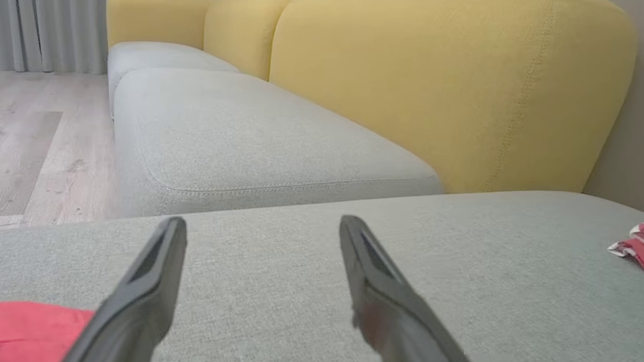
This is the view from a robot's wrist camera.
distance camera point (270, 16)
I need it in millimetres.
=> 1571 mm
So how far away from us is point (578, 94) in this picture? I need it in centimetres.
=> 73 cm
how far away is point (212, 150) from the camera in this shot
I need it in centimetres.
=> 60 cm
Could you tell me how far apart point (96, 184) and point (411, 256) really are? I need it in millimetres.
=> 1154 mm
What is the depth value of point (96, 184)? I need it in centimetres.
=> 117 cm
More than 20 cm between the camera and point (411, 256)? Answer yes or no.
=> yes
